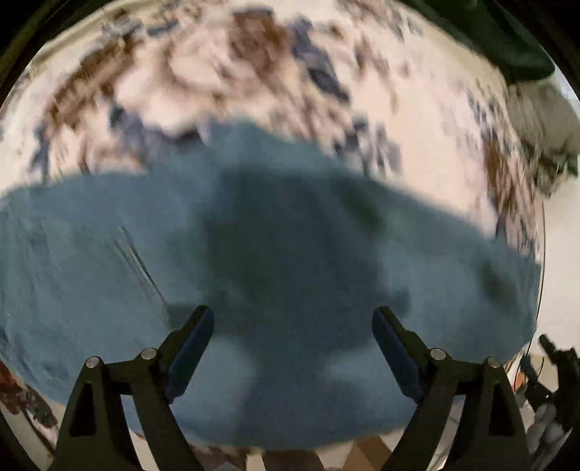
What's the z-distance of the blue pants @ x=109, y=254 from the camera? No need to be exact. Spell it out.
Fifteen centimetres.

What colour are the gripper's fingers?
Black

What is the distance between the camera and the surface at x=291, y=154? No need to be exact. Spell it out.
Seventeen centimetres.

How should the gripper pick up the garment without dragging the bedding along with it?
Pinch only the top fabric layer

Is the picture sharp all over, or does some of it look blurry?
The cloth looks soft and blurry, while the gripper fingers are sharper.

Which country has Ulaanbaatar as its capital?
Mongolia

